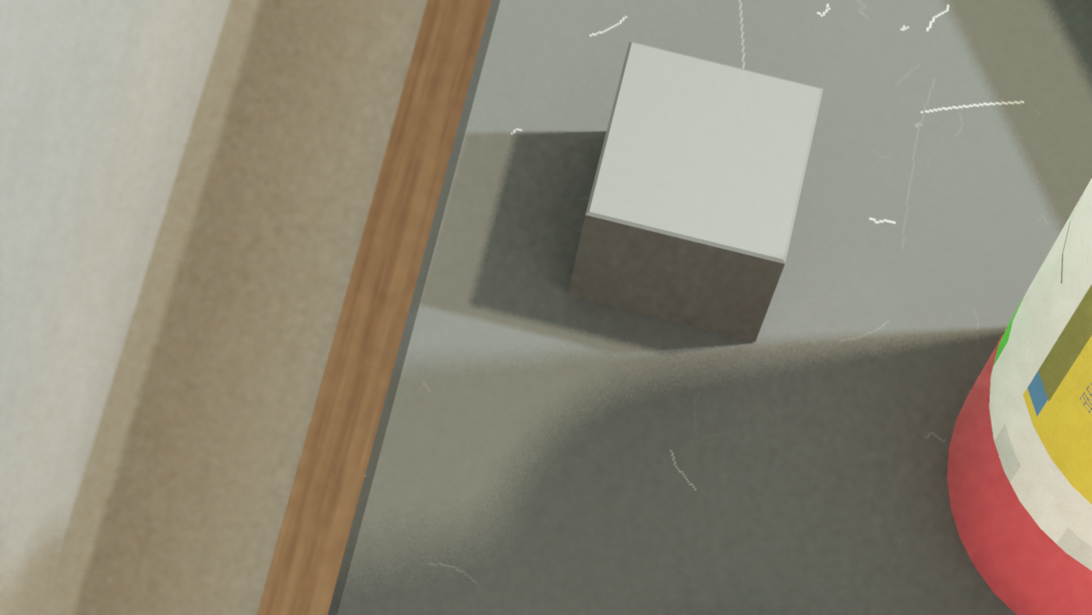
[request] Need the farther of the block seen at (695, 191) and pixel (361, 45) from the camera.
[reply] pixel (361, 45)
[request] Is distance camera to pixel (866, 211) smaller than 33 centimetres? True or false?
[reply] false
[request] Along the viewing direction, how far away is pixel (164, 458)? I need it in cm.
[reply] 82.6
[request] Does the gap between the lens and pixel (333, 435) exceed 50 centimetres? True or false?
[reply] true
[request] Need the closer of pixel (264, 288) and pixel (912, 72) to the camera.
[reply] pixel (912, 72)
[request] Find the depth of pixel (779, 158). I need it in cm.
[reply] 58.2
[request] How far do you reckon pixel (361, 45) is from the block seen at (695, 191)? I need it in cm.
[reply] 54.2
